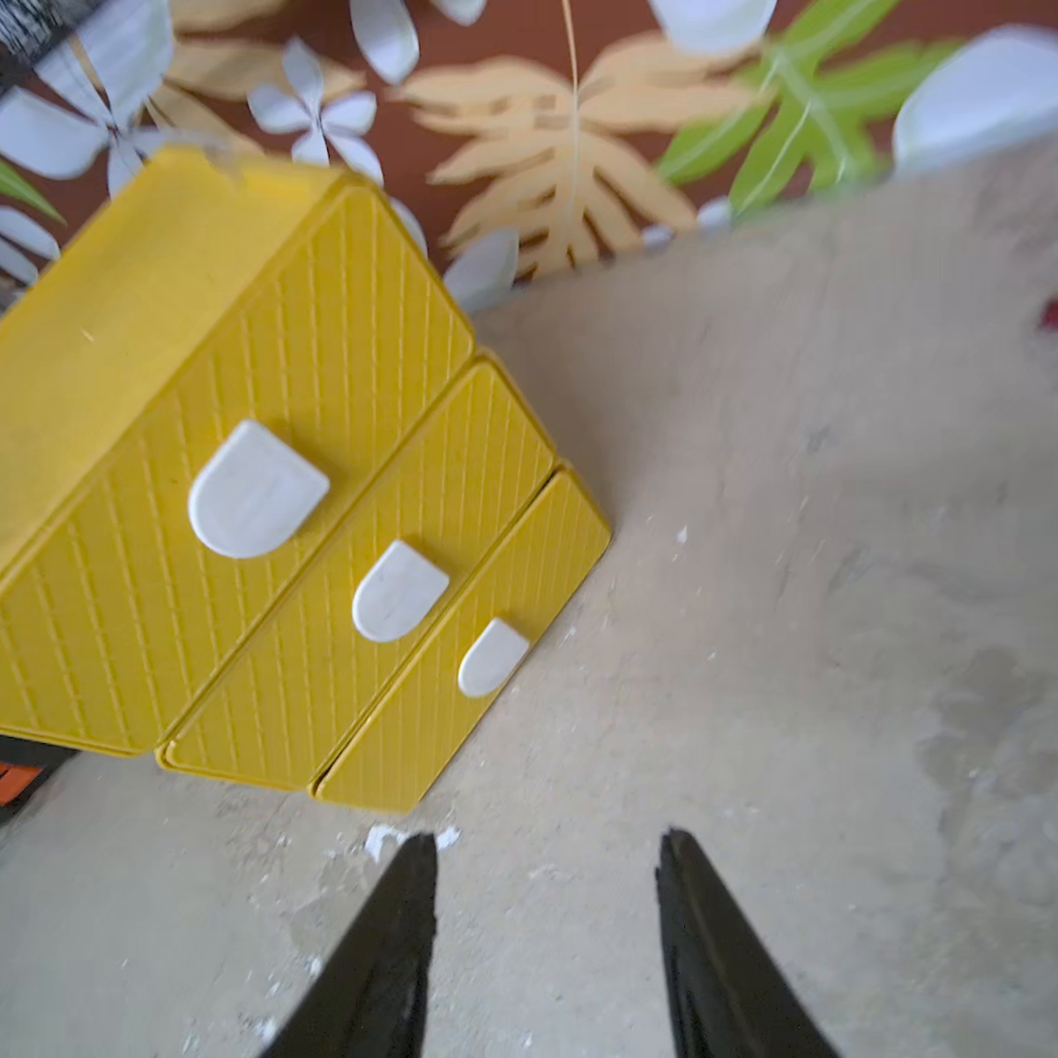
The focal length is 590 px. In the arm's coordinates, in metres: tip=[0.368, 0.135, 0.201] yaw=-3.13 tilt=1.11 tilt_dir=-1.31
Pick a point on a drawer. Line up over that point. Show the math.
Drawer: pixel (537, 567)
Going straight down, the gripper lands at: (756, 919)
Error right in the picture ≈ -0.073 m
Error up in the picture ≈ 0.143 m
Picture right, in the arm's axes = (cos(yaw), sin(yaw)) = (cos(-3.13), sin(-3.13)) = (-1.000, -0.012)
Picture up, in the arm's axes = (-sin(yaw), cos(yaw)) = (0.012, -1.000)
Move = error right × picture right + error up × picture up = -0.073 × (-1.000, -0.012) + 0.143 × (0.012, -1.000) = (0.075, -0.142) m
New position = tip + move = (0.368, 0.135) + (0.075, -0.142) = (0.443, -0.007) m
Distance to move = √(0.075² + (-0.142)²) = 0.161 m
Lined up before moving (within 0.02 m)? 0.161 ≥ 0.02, so no
